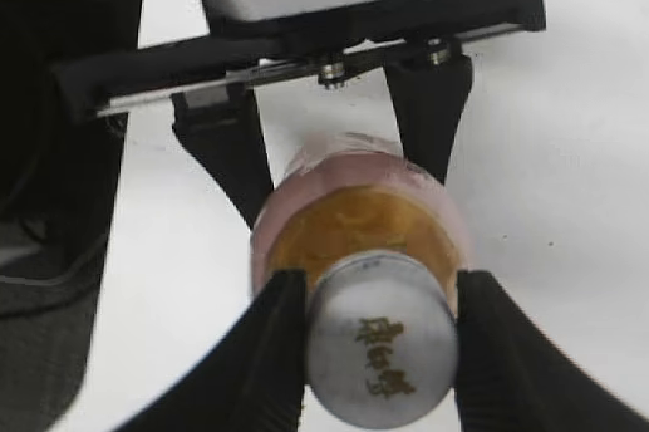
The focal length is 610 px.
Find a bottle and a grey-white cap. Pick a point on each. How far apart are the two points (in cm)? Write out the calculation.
Bottle: at (359, 219), depth ≈ 14.2 cm
Grey-white cap: at (382, 351), depth ≈ 10.5 cm
Offset in the image plane ≈ 2.1 cm
Depth offset = 14.2 − 10.5 = 3.7 cm
Total distance = √(offset in the image plane² + depth offset²) = √(2.1² + 3.7²) = 4.3 cm
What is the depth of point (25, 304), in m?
1.086
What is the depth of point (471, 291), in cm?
10.6
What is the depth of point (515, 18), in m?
0.213
